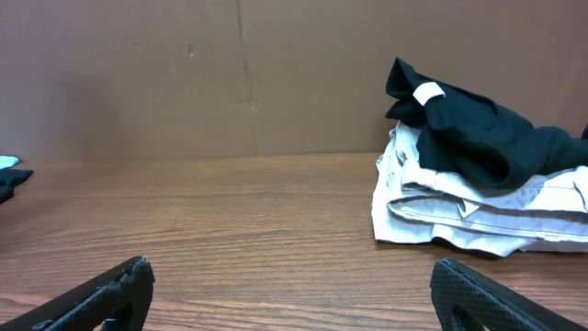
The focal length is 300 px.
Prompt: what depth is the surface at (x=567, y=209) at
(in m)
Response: Approx. 0.274 m.

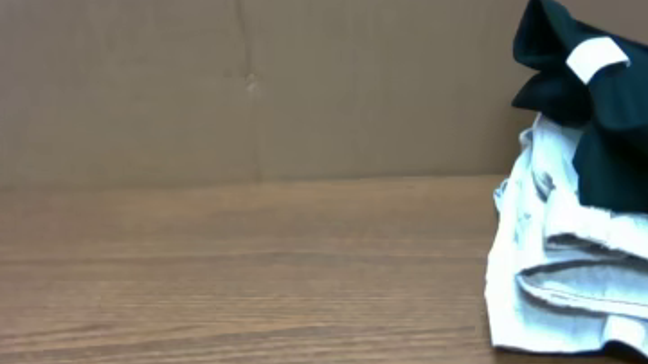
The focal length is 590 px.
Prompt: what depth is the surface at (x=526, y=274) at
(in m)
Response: Approx. 0.354 m.

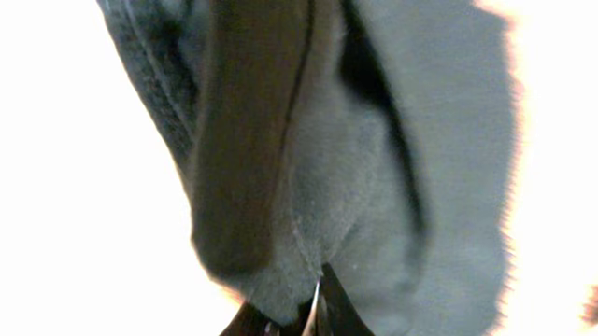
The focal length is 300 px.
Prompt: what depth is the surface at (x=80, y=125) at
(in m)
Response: Approx. 0.142 m.

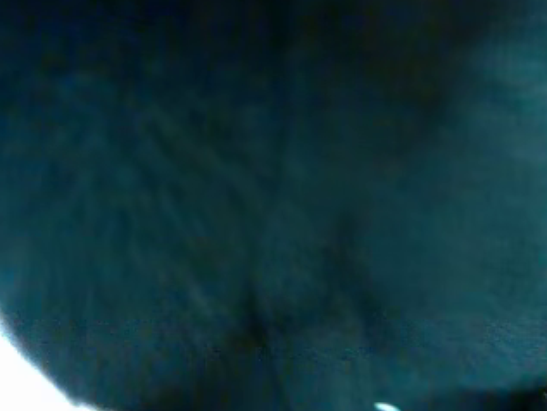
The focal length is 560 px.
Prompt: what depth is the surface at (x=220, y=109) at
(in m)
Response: Approx. 0.102 m.

